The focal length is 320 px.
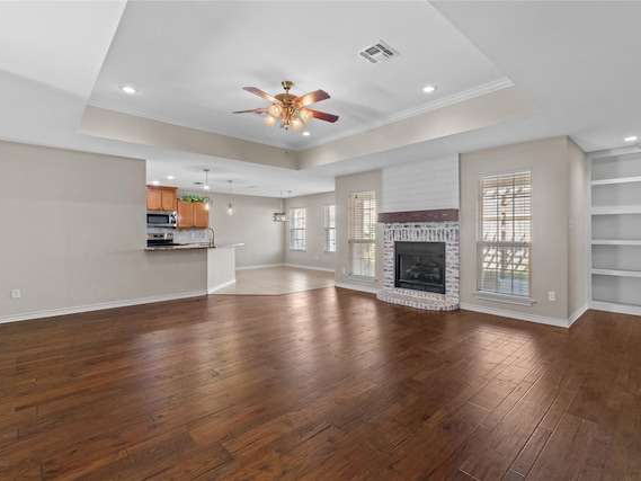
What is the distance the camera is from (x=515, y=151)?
4.74 metres

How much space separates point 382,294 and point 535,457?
434 centimetres

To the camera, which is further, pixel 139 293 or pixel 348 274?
pixel 348 274

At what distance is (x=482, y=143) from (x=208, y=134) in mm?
4353

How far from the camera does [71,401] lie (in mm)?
2584

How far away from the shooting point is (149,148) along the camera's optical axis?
5064 millimetres

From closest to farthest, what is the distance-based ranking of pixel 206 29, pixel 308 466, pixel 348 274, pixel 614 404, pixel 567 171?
pixel 308 466
pixel 614 404
pixel 206 29
pixel 567 171
pixel 348 274

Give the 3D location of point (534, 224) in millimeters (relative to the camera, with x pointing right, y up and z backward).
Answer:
(3150, 231, -4590)

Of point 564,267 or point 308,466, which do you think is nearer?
point 308,466

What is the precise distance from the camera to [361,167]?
652cm

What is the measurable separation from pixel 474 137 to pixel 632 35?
2.32m

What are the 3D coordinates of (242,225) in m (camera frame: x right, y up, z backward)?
(-2.69, 0.51, -11.43)

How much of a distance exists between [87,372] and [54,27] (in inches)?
111

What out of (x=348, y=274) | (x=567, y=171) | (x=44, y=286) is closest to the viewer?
(x=567, y=171)

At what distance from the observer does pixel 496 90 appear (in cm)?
376

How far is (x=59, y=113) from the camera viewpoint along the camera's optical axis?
12.1 feet

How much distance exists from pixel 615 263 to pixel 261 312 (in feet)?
19.2

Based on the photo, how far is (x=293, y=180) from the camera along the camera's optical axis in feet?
26.7

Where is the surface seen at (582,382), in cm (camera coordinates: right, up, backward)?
(228, -123, -269)

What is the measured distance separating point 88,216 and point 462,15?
19.4 feet

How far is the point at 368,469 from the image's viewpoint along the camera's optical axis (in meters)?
1.75

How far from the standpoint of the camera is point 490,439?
1.96m

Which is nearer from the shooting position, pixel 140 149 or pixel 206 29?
pixel 206 29
